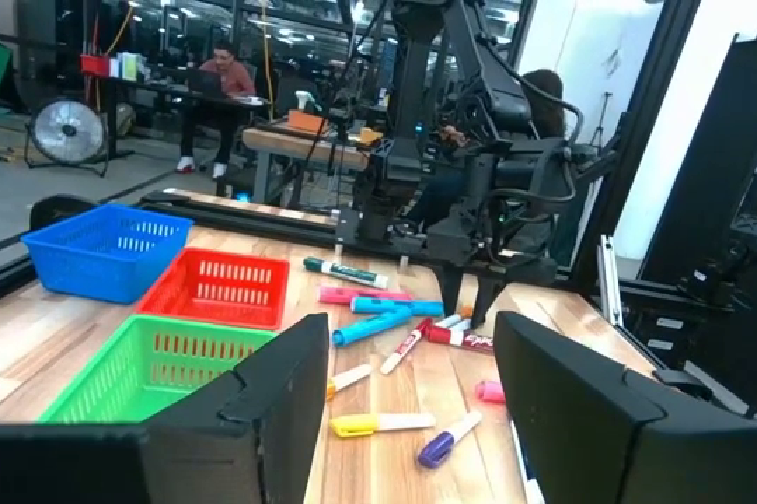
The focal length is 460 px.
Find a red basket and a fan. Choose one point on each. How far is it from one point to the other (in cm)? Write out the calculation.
Red basket: pixel (220, 287), depth ≈ 50.2 cm
Fan: pixel (67, 128), depth ≈ 336.6 cm
Difference in the image plane ≈ 234.7 cm
Depth difference = 336.6 − 50.2 = 286.4 cm
Straight-line distance = √(difference in the image plane² + depth difference²) = √(234.7² + 286.4²) = 370.3 cm
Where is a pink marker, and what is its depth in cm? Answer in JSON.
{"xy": [332, 294], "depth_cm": 56.2}
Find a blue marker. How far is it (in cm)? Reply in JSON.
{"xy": [382, 322], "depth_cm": 50.7}
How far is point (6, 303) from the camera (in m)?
0.424
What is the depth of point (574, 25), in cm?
356.9
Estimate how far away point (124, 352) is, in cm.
32.2
